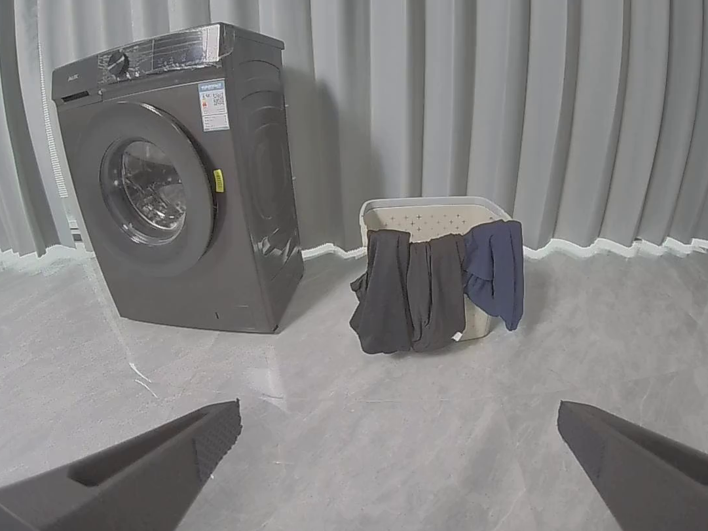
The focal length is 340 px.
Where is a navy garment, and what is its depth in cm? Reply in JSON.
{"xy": [493, 247], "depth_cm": 76.4}
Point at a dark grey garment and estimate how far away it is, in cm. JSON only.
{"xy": [410, 289], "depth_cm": 77.1}
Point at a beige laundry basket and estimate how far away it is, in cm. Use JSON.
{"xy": [419, 215], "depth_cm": 101.3}
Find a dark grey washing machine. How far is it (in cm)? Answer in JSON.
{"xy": [175, 125], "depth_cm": 66.2}
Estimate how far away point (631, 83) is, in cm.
113.0
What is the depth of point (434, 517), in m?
0.50
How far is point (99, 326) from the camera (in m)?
0.94
